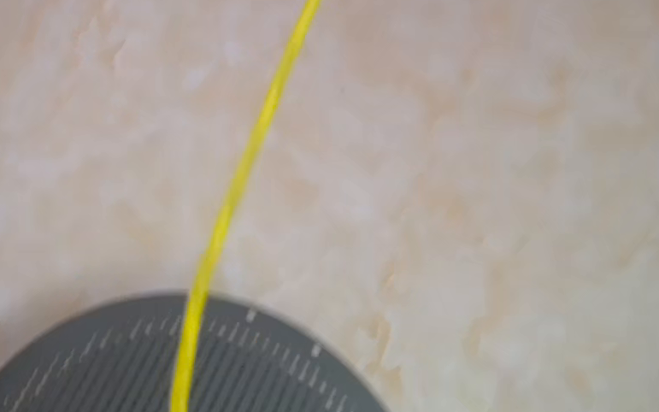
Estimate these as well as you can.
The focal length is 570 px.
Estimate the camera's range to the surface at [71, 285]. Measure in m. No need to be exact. 0.29 meters.
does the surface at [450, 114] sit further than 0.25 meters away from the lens Yep.
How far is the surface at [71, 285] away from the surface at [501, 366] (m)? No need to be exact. 0.23 meters.
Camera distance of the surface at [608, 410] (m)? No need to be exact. 0.33 meters.
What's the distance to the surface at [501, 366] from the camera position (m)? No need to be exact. 0.33 meters.
